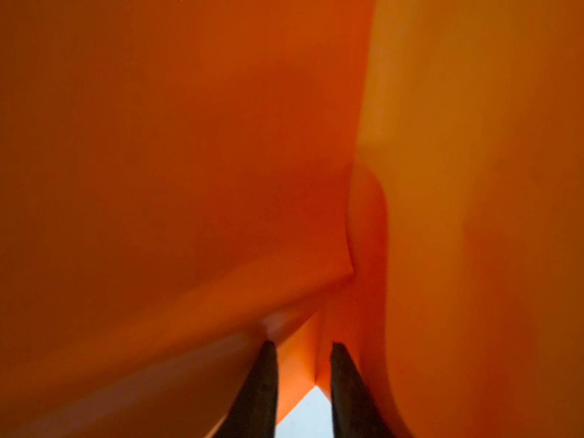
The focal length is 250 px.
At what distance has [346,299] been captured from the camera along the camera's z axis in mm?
106

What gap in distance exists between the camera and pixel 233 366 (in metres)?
0.084

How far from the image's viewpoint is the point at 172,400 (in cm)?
7.4

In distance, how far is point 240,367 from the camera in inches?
3.37

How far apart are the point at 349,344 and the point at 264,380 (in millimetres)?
43

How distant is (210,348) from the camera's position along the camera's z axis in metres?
0.076

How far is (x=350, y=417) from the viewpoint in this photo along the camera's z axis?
6.1 centimetres

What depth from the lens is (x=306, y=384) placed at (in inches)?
4.64

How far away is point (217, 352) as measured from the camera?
0.256 ft

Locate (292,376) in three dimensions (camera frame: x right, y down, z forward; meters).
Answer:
(0.001, 0.065, 0.108)

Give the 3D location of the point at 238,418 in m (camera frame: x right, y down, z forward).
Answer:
(-0.013, 0.047, 0.062)

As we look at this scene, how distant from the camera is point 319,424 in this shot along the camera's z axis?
0.148 m

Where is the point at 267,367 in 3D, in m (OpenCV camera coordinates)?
(-0.008, 0.045, 0.080)

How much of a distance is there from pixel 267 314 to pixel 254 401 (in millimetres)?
24
